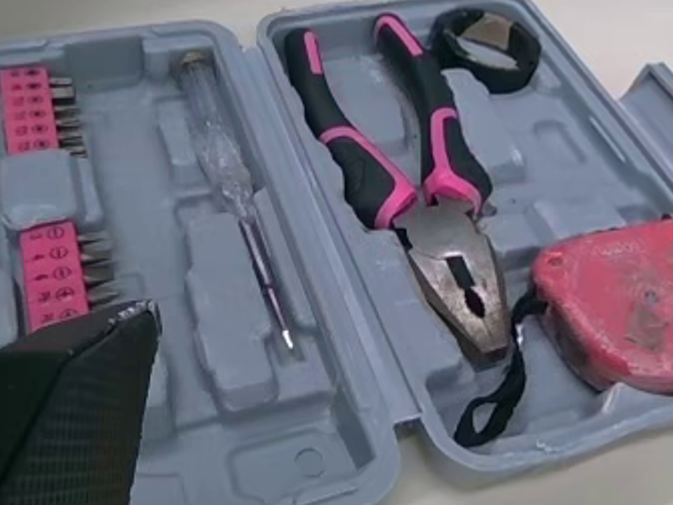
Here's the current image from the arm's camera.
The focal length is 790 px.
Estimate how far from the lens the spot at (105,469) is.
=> 8.3 cm
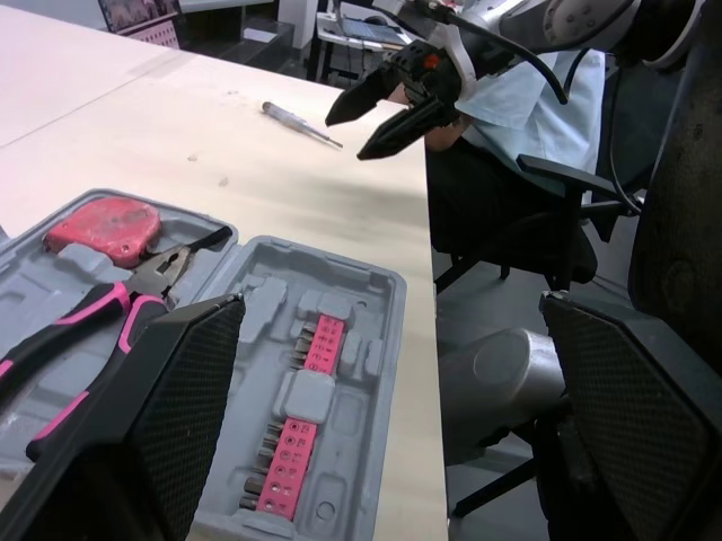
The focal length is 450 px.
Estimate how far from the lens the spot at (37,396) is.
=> 20.8 cm
